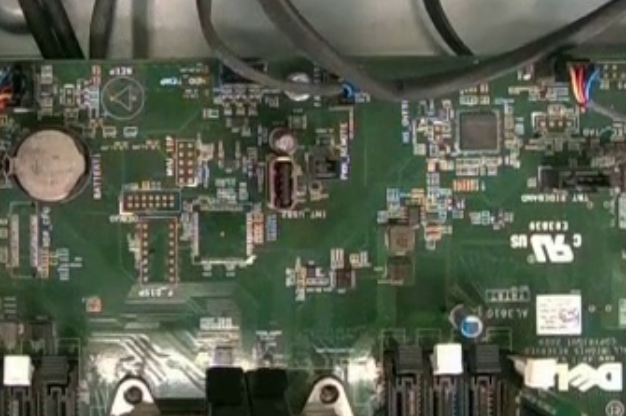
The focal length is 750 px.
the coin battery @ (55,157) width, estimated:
0.02 m
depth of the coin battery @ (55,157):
0.21 m
